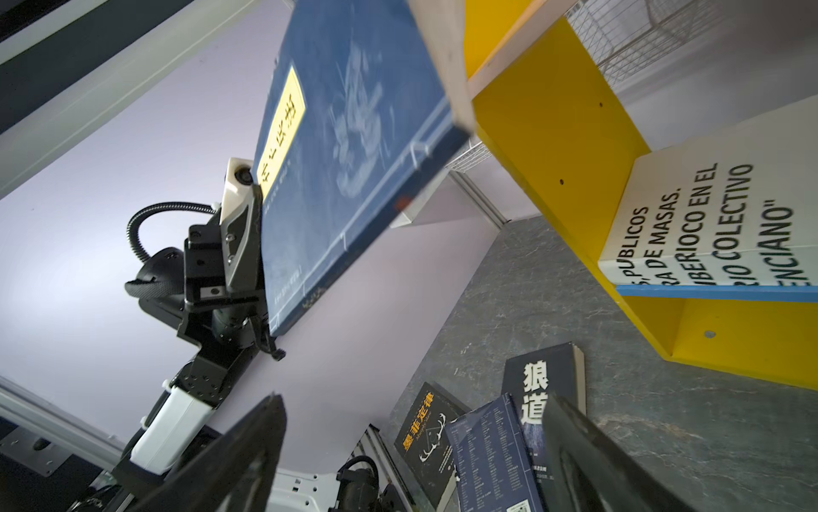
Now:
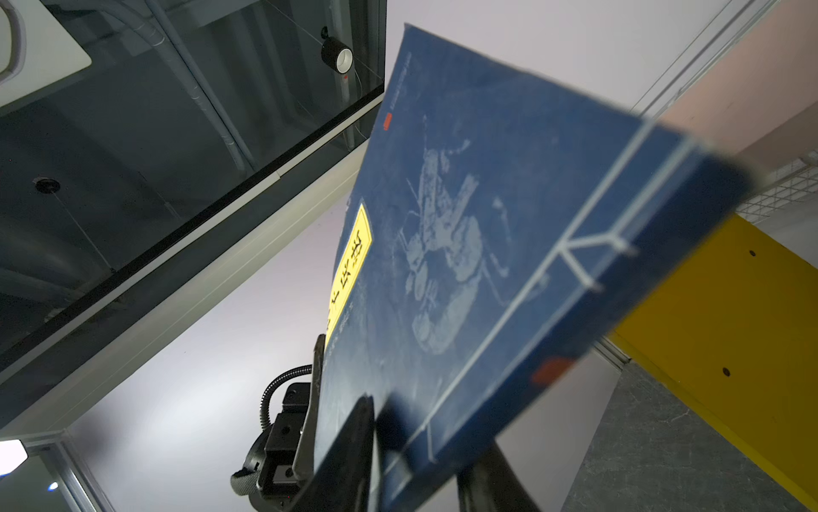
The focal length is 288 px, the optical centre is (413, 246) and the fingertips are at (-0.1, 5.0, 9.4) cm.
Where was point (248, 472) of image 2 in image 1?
[145, 282]
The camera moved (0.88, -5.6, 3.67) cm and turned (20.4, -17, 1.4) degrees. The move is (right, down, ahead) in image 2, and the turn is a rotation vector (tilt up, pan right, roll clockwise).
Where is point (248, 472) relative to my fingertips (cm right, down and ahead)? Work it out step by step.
Match in image 1: (145, 282)
Lens distortion: small, but non-square pixels can throw off triangulation
Depth by eye ≈ 25.0 cm
Right of the camera ≈ -14.4 cm
Down from the camera ≈ 18.4 cm
From the fingertips = (right, down, depth) - fingertips = (-14.4, 18.4, 25.0) - (-0.1, 5.0, 9.4) = (-14.3, 13.4, 15.6) cm
Between the fingers? no
